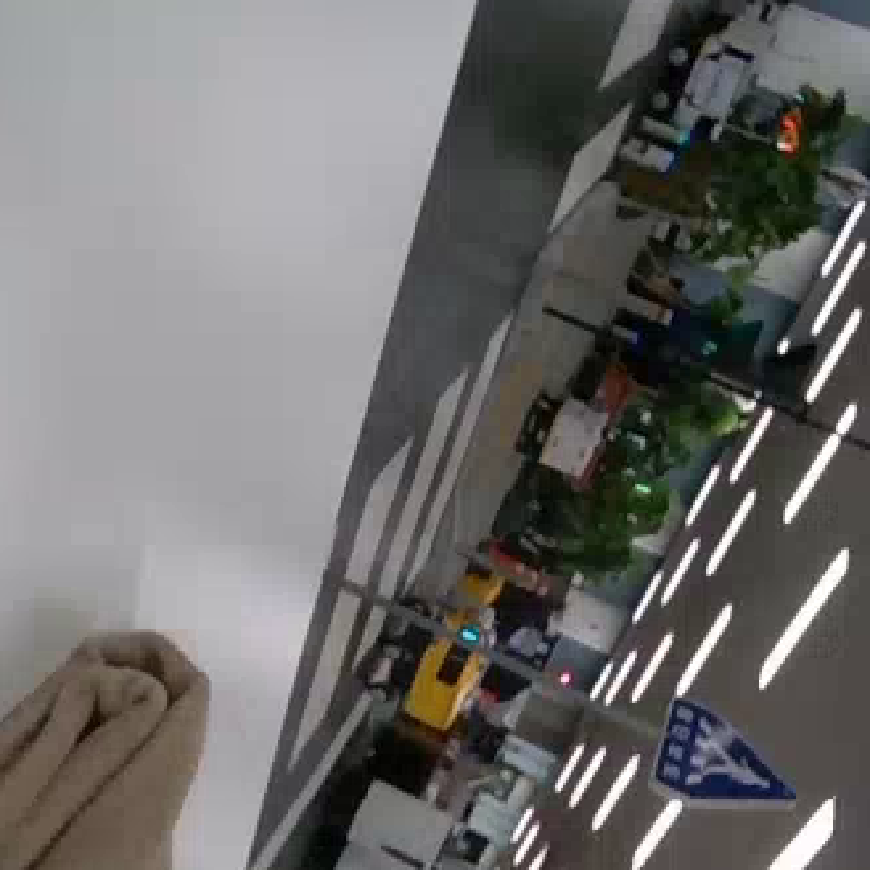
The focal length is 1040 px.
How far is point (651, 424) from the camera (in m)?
12.708
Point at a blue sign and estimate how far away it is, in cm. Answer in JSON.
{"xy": [704, 762], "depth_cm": 354.3}
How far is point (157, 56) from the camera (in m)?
0.292
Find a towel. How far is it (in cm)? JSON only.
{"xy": [70, 794], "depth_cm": 38.0}
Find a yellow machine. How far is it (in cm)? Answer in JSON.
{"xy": [440, 710], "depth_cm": 775.8}
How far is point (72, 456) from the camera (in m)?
0.351
